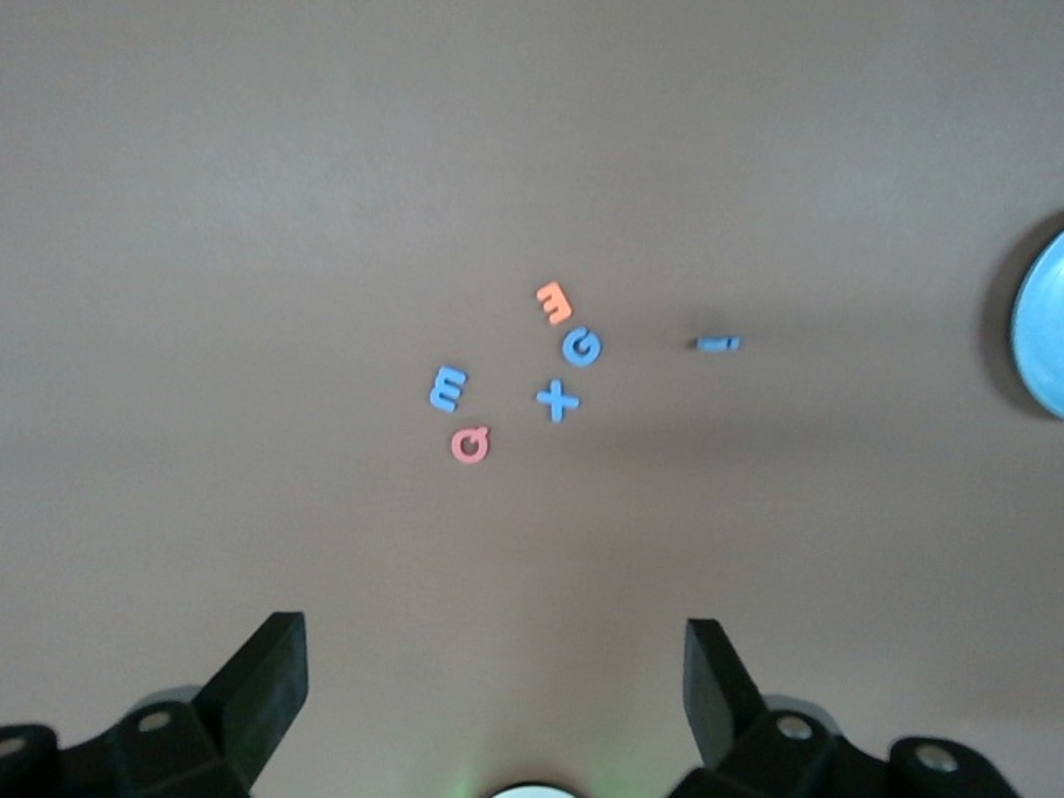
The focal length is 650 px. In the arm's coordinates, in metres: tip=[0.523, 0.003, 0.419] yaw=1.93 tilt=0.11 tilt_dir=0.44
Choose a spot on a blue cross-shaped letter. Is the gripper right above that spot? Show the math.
Blue cross-shaped letter: at (556, 398)
Where the gripper would land: (521, 379)
Gap right in the picture ≈ 0.031 m
Gap up in the picture ≈ -0.017 m
Picture right, in the arm's axes = (cos(yaw), sin(yaw)) = (cos(1.93), sin(1.93)) = (-0.352, 0.936)
Picture up, in the arm's axes = (-sin(yaw), cos(yaw)) = (-0.936, -0.352)
Move = gap right * picture right + gap up * picture up = 0.031 * (-0.352, 0.936) + (-0.017) * (-0.936, -0.352) = (0.005, 0.035) m
New position = tip + move = (0.523, 0.003) + (0.005, 0.035) = (0.528, 0.038) m
Length of the move = sqrt(0.005^2 + 0.035^2) = 0.035 m
Lined up (within 0.02 m)? 0.035 >= 0.02, so no
